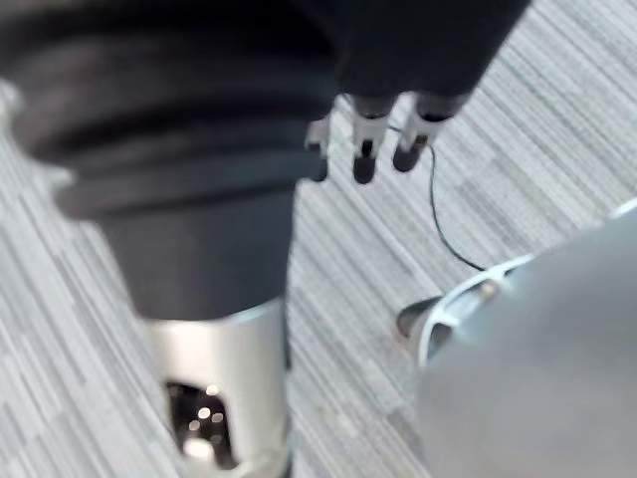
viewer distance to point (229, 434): 4in
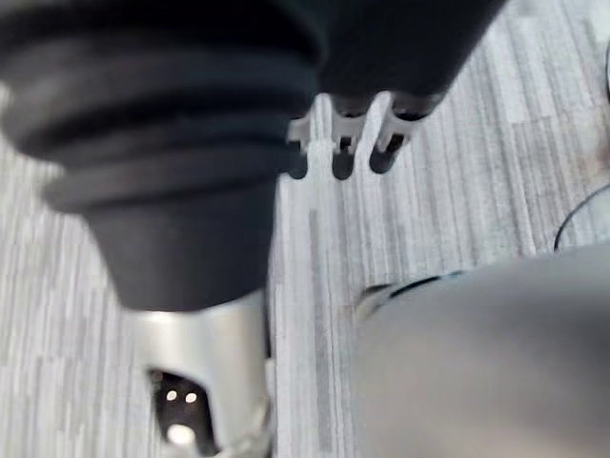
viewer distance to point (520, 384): 3in
